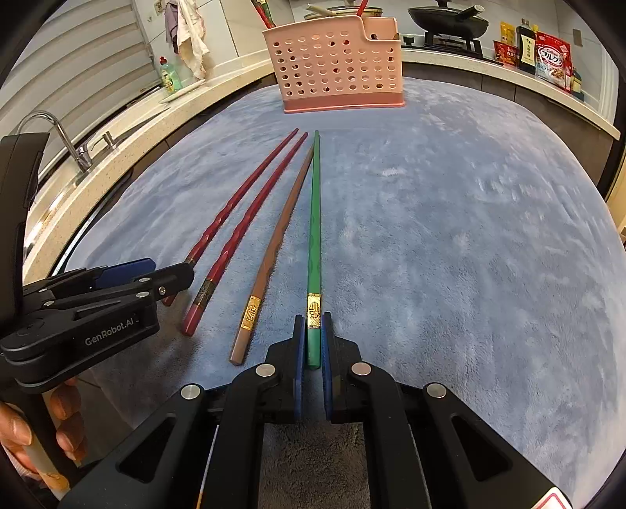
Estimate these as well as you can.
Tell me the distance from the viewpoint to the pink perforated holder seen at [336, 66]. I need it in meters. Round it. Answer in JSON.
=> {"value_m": 0.25}
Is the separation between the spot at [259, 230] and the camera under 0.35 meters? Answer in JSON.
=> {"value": true}
